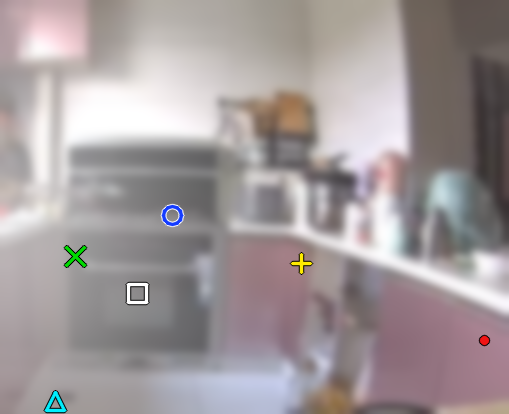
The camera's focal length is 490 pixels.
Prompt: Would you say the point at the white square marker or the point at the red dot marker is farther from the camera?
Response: the point at the white square marker

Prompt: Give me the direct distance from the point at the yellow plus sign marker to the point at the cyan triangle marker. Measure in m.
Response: 1.36m

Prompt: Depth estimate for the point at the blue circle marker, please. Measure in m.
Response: 2.66m

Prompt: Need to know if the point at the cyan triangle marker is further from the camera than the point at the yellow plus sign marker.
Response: no

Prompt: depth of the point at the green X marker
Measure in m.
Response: 2.32m

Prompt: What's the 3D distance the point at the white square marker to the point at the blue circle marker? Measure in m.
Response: 0.49m

